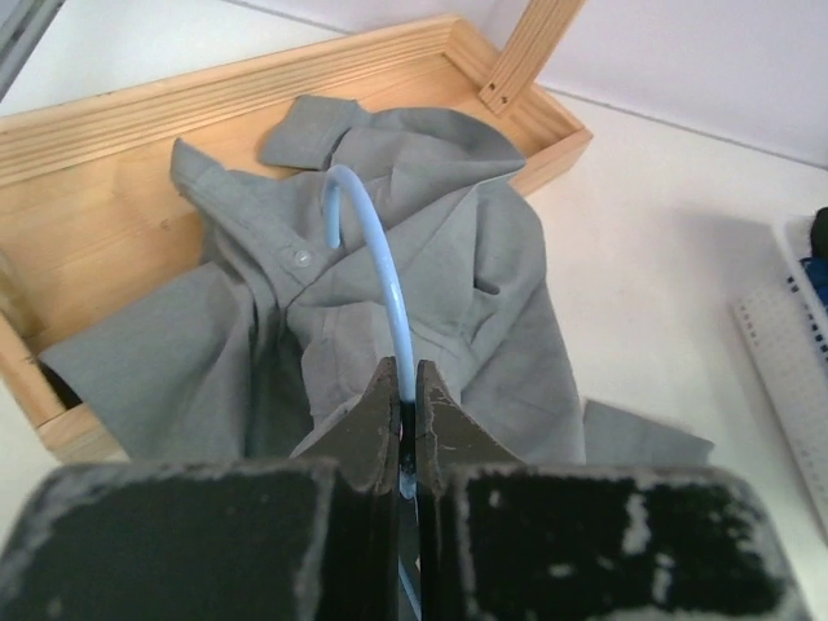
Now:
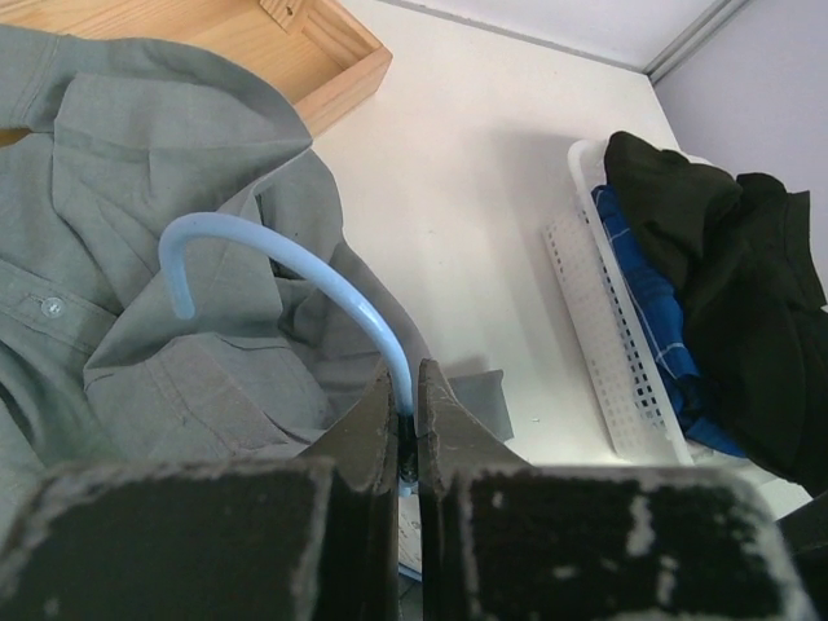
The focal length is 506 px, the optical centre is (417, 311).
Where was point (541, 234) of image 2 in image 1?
[731, 309]
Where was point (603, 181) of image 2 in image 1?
[808, 255]
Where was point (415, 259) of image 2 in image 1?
[607, 313]
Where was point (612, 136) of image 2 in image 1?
[819, 212]
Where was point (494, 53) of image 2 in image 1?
[678, 145]
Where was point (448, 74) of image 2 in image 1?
[635, 159]
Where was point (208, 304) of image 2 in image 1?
[450, 309]
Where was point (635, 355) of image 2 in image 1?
out of view
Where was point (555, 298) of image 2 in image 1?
[749, 372]
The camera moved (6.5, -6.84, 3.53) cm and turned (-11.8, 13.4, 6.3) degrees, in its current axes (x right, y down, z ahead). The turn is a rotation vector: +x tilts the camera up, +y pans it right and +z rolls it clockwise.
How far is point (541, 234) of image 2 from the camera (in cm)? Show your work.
Match in image 1: (731, 309)
Lens distortion: small
Without the rotation = (731, 309) rotated by (11.8, -13.4, -6.3) degrees = (584, 183)
Disparity in y = 183 - 234 = -51 px
Pixels from centre = 183 - 311 = -128 px
Depth = (focal length · move down - pixels from centre · move ahead) / disparity = (506 · (-6.84) - (-128) · 3.53) / (-51) = (-3461.04 - (-451.84)) / (-51) = -3009.2 / (-51) = 59.0 cm
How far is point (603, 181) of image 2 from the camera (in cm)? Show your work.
Match in image 1: (808, 255)
Lens distortion: small
Without the rotation = (808, 255) rotated by (11.8, -13.4, -6.3) degrees = (646, 127)
Disparity in y = 127 - 181 = -54 px
Pixels from centre = 127 - 311 = -184 px
Depth = (focal length · move down - pixels from centre · move ahead) / disparity = (506 · (-6.84) - (-184) · 3.53) / (-54) = (-3461.04 - (-649.52)) / (-54) = -2811.52 / (-54) = 52.1 cm
